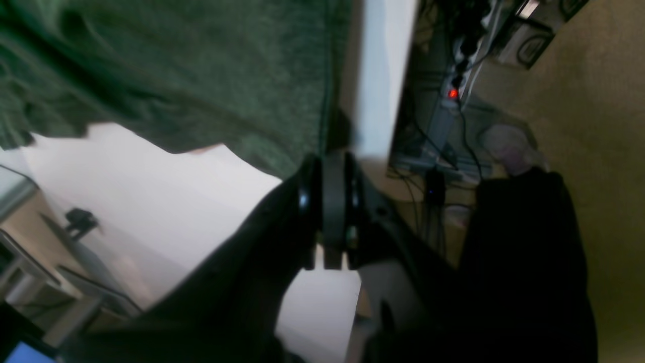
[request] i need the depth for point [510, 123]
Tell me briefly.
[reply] It's about 828 mm away.
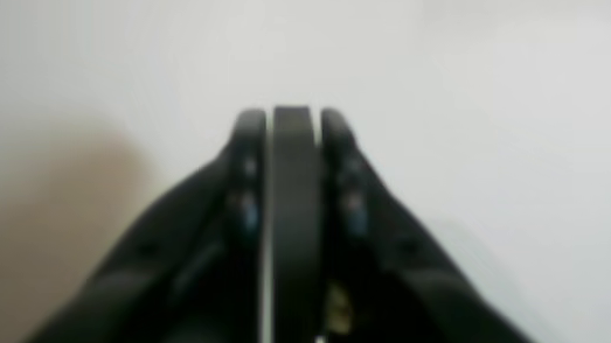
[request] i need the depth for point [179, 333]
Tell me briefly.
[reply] It's about 80 mm away.
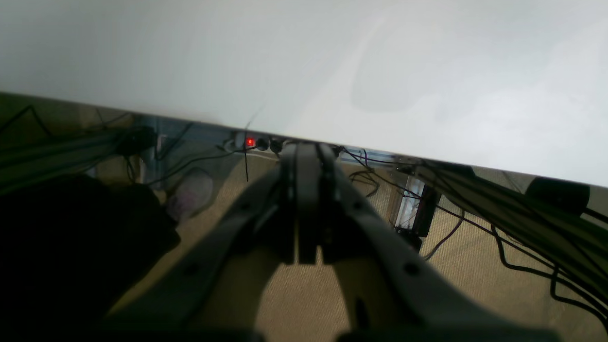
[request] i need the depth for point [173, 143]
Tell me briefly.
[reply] It's about 884 mm away.
